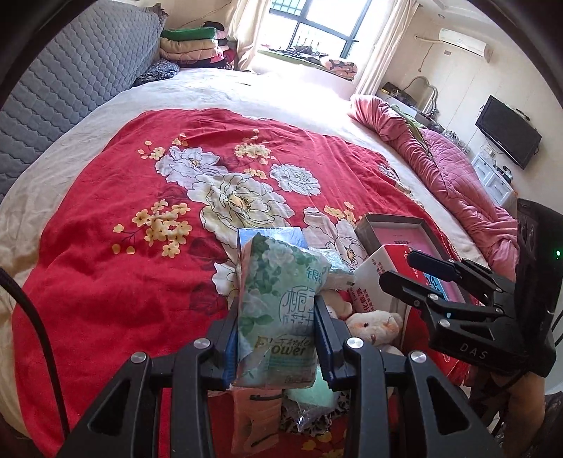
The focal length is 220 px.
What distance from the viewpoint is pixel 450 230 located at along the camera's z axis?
0.547m

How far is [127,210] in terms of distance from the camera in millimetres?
256

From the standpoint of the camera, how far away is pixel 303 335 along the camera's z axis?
0.318ft

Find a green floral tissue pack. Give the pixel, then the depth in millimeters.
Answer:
[278, 310], 95 millimeters

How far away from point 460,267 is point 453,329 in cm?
9.7

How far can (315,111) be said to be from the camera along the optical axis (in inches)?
34.47

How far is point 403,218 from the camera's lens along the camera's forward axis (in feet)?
1.371

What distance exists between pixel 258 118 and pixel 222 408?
0.666 m

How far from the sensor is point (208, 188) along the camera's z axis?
346mm

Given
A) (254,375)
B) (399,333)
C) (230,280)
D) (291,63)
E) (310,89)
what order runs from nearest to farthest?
(254,375), (399,333), (230,280), (310,89), (291,63)

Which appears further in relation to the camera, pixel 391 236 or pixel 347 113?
pixel 347 113

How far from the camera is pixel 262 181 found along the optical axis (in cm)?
39.4

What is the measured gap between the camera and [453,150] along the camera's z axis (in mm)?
821

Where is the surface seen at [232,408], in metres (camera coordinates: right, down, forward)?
(-0.045, 0.155, 0.161)

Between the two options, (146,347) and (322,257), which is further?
(146,347)

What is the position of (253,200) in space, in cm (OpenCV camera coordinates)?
(-4.3, -7.6, 35.1)

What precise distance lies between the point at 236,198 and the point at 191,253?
124 mm

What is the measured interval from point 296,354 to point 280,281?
36 mm
